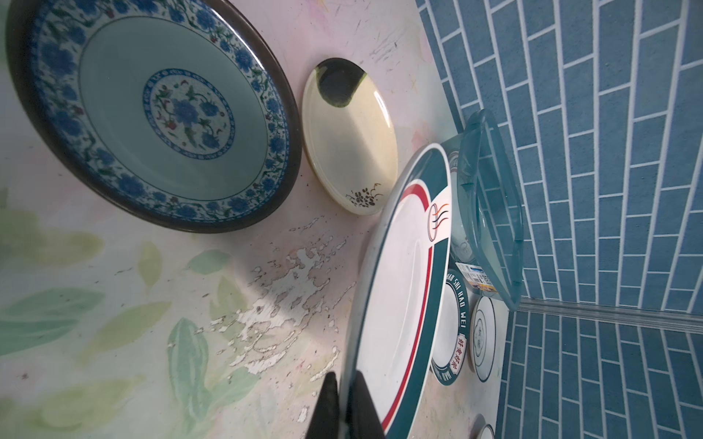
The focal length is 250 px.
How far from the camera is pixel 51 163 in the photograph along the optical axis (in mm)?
121

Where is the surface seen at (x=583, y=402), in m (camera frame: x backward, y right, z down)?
(-0.661, 0.651, 0.422)

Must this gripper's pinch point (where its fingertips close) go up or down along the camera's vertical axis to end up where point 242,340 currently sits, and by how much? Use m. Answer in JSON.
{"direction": "down", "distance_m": 0.024}

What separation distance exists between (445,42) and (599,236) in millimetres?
565

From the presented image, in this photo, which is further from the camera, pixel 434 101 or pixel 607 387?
pixel 607 387

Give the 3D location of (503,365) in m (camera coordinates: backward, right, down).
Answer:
(-0.815, 0.531, 0.404)

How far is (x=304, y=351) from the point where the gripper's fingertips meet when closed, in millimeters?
144

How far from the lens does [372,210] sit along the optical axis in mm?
280

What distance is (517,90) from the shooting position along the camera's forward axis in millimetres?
463

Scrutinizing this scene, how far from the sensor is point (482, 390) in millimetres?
605

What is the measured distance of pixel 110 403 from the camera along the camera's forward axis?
13.3 centimetres

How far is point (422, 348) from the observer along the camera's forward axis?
0.199m

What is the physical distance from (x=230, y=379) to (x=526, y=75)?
24.07 inches

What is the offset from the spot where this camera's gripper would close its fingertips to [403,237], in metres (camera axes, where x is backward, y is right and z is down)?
(-0.073, 0.041, -0.048)

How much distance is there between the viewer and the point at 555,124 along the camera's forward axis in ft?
1.555

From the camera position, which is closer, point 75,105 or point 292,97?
point 75,105

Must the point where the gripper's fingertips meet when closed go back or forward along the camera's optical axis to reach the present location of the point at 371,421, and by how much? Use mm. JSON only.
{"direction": "back", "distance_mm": 29}

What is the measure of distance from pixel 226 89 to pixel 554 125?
586 mm

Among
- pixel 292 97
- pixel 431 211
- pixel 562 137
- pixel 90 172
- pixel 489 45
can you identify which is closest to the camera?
pixel 90 172

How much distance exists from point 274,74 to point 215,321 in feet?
0.596

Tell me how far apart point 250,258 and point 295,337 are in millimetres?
79

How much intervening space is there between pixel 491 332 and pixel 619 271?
37.1 centimetres

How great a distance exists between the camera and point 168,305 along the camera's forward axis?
0.153m

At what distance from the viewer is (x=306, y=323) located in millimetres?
227

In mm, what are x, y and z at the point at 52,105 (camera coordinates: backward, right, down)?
(-115, -137, -58)

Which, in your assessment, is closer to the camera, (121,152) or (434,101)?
(121,152)

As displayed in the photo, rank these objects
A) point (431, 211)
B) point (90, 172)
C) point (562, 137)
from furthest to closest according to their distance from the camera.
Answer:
point (562, 137), point (431, 211), point (90, 172)
